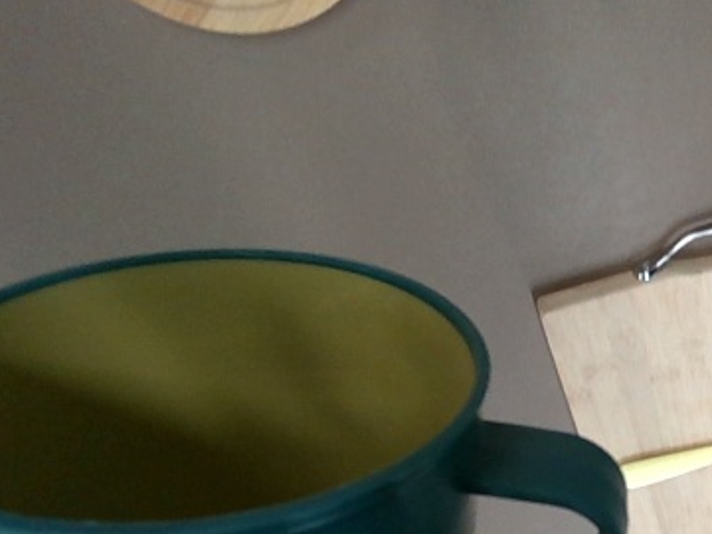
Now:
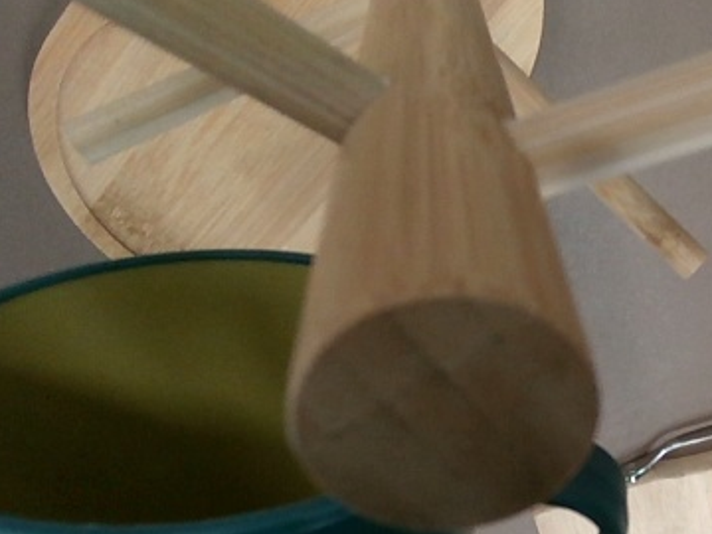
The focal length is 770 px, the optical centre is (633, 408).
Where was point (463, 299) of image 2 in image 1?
out of view
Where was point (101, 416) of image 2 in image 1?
moved
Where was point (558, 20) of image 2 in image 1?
out of view
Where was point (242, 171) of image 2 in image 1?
out of view
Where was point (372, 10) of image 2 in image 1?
out of view
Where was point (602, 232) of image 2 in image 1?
out of view
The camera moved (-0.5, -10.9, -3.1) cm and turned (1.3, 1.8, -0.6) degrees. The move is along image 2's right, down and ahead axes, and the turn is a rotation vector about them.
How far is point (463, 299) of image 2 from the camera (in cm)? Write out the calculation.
Same point in image 1: out of view, so can't triangulate
Depth ~ 5.3 cm
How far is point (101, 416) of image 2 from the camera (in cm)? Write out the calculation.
Same point in image 1: it moved, so can't triangulate
Depth ~ 14.2 cm
